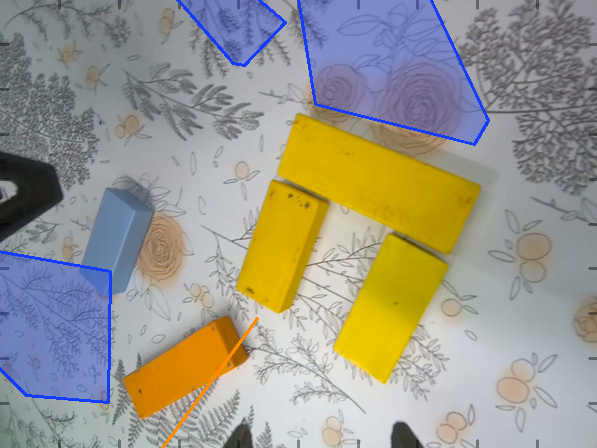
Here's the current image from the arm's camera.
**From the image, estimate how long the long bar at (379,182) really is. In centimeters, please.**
8.9 cm

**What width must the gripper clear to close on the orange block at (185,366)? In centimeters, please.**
2.7 cm

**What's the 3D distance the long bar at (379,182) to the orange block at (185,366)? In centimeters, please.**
14.8 cm

